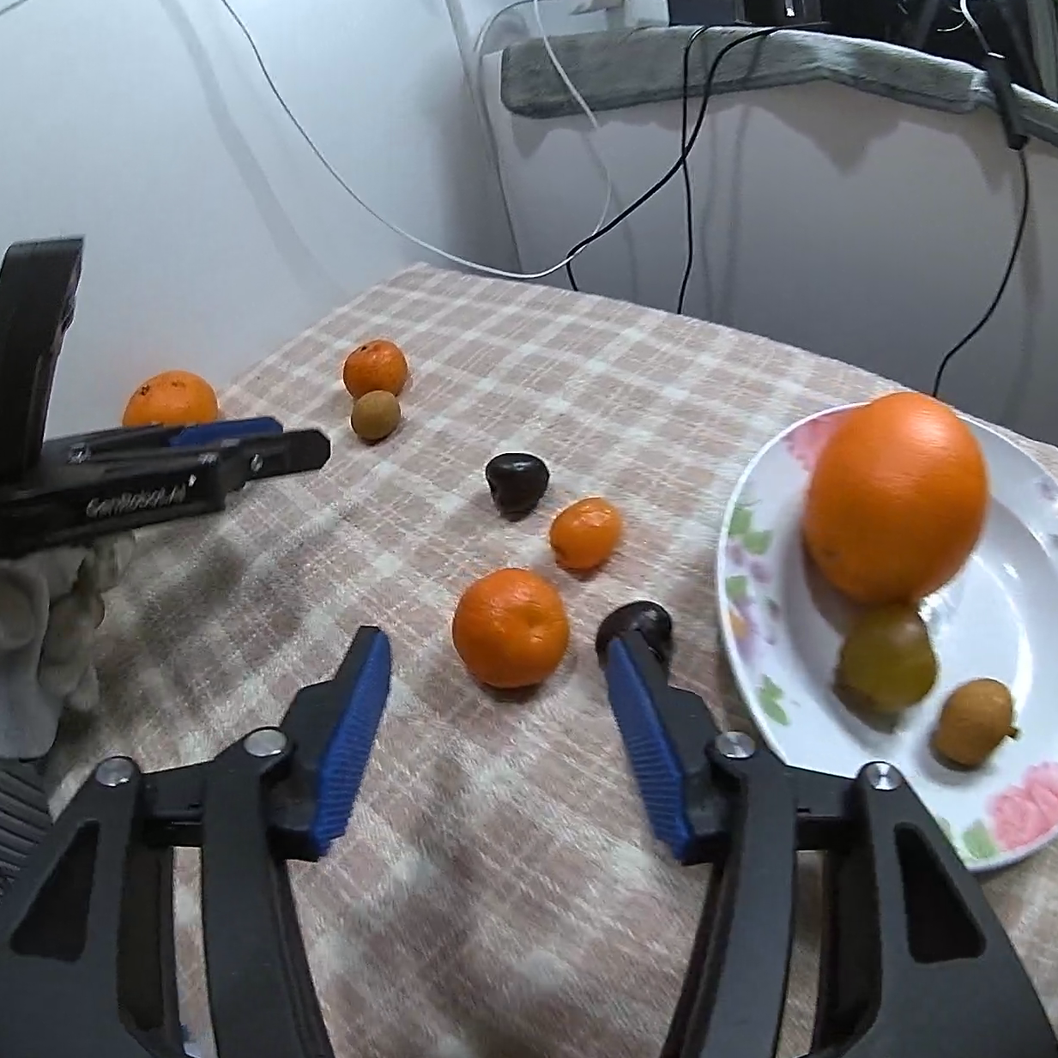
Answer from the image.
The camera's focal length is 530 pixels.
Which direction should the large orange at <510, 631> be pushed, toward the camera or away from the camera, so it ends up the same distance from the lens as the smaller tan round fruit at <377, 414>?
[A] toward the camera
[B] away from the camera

[B] away from the camera

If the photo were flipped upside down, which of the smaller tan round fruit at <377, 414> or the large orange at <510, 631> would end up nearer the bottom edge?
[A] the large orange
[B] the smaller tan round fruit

[B] the smaller tan round fruit

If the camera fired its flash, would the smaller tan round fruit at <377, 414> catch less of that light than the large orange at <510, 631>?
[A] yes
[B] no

[A] yes

